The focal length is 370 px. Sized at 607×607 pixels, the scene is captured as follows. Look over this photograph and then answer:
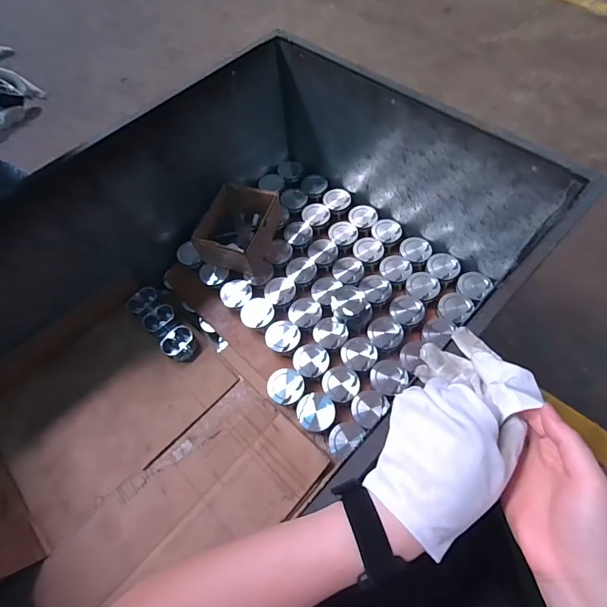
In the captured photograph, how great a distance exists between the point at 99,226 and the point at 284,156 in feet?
1.774

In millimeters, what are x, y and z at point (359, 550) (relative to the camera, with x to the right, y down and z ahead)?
(39, 172, 259)

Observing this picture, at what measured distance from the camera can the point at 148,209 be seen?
88.7cm

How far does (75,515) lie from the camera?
711 millimetres

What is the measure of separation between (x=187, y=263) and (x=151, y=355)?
0.245m

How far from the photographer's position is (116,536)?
0.688 meters

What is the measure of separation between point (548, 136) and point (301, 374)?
162.9 cm

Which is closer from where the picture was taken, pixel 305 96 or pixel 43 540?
pixel 43 540

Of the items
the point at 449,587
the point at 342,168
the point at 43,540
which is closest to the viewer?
the point at 449,587

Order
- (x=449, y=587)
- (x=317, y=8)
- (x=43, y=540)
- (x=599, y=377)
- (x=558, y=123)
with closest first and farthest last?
(x=449, y=587) < (x=43, y=540) < (x=599, y=377) < (x=558, y=123) < (x=317, y=8)

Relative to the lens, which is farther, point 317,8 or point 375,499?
point 317,8

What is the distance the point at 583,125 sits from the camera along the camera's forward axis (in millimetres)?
1574

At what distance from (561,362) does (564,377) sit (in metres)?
0.047

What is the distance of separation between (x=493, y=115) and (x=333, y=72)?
1.295 metres

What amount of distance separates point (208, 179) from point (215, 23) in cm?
165.2

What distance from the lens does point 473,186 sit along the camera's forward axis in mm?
714

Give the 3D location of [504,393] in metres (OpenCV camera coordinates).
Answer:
(0.172, 0.077, 0.317)

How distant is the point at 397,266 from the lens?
2.922ft

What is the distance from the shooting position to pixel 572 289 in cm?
117.8

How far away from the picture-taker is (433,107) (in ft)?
2.192

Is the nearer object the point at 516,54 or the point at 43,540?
the point at 43,540

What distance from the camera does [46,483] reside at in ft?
2.481

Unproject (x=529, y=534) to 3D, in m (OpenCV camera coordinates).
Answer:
(0.164, 0.168, 0.270)
